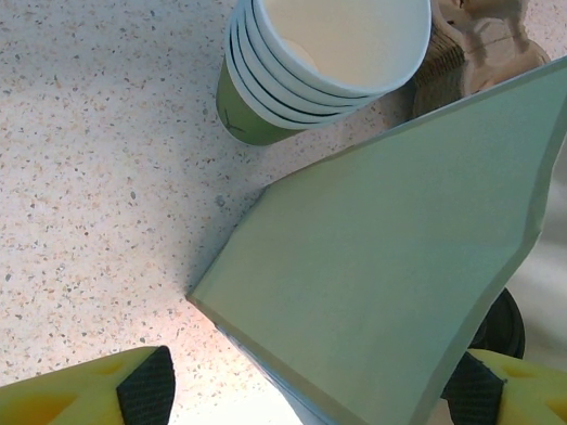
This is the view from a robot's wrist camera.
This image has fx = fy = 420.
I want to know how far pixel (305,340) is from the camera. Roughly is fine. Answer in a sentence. Pixel (305,340) appears at a camera distance of 127 mm.
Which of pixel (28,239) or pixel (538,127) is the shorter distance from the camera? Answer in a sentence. Of pixel (28,239) and pixel (538,127), the shallower in depth is pixel (538,127).
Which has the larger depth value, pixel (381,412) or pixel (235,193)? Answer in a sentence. Of the two, pixel (381,412) and pixel (235,193), the farther is pixel (235,193).
